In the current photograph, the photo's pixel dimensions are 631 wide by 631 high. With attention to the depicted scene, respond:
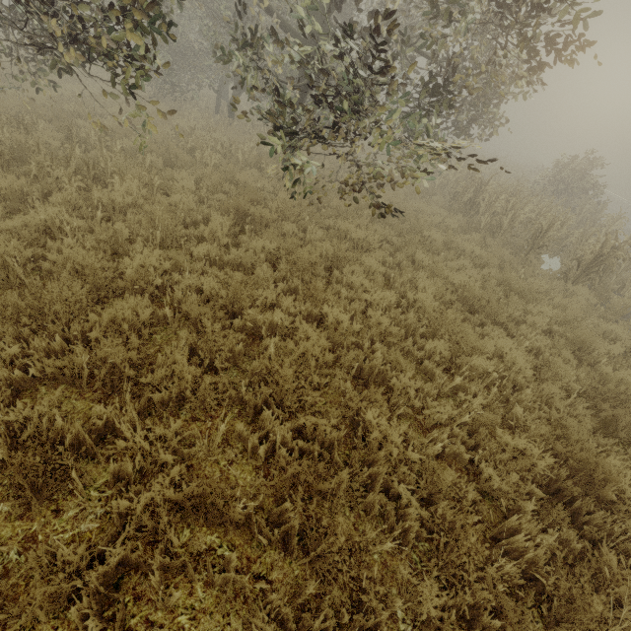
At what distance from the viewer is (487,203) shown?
1123 centimetres

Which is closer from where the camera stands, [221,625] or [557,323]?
[221,625]

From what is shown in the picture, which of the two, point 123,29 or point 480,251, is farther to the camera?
point 480,251

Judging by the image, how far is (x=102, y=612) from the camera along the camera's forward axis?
2.16 metres

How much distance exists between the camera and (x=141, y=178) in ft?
22.7

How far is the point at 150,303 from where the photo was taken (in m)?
4.22

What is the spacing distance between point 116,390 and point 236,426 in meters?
1.33

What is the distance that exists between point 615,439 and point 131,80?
78.5 feet

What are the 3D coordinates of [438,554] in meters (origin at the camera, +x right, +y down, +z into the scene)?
(1.10, 2.14, 2.82)

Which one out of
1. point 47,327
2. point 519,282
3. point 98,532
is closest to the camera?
point 98,532

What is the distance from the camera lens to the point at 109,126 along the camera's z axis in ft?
30.7

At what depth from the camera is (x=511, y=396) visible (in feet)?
15.4

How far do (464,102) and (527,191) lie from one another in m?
6.83

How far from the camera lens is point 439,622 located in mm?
2375

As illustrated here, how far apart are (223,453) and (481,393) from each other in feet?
12.0

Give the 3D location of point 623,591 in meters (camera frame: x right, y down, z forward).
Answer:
(2.54, 2.27, 2.60)

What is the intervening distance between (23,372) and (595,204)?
21784mm

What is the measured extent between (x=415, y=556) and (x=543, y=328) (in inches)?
222

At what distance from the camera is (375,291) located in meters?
6.04

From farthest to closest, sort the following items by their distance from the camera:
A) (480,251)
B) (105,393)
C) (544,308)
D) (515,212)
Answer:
(515,212) > (480,251) > (544,308) > (105,393)

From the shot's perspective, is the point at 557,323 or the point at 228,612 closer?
the point at 228,612

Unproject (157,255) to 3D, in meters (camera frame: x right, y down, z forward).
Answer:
(-2.34, -0.88, 4.66)

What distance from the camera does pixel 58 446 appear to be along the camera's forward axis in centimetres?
257
